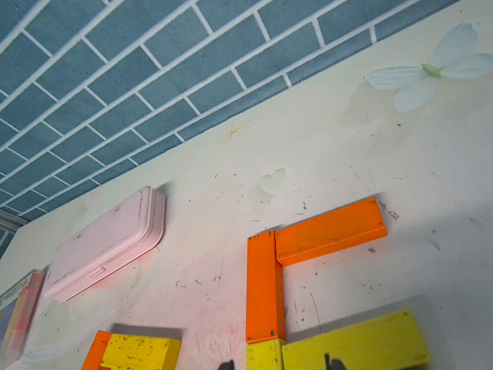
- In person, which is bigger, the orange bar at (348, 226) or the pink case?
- the pink case
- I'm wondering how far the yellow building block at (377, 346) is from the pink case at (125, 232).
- about 31.0 cm
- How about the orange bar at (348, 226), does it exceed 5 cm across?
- no
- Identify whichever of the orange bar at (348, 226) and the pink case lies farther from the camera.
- the pink case
